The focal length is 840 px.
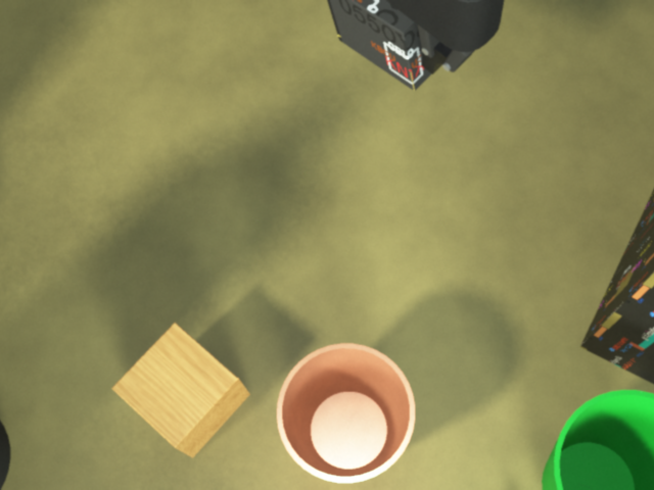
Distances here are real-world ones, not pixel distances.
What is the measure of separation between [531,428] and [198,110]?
352mm

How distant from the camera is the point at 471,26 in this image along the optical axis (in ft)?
1.285

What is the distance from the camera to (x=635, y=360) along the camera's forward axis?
1.842ft

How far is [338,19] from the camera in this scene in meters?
0.505

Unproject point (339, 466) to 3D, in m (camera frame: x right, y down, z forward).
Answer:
(0.009, 0.150, 0.570)

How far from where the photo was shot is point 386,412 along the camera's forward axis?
57.1cm

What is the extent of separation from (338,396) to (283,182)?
17.2cm

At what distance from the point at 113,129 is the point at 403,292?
264mm

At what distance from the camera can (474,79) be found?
0.674 meters

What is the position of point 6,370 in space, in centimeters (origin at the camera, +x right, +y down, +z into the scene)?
(-22.8, 8.9, 60.9)

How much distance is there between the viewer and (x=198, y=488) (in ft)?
1.882

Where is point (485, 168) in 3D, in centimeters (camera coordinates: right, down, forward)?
(12.3, -5.9, 64.6)

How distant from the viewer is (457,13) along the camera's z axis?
1.262 feet

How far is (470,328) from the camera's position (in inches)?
23.75

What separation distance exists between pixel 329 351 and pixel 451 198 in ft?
0.596

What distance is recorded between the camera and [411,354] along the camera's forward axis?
598mm
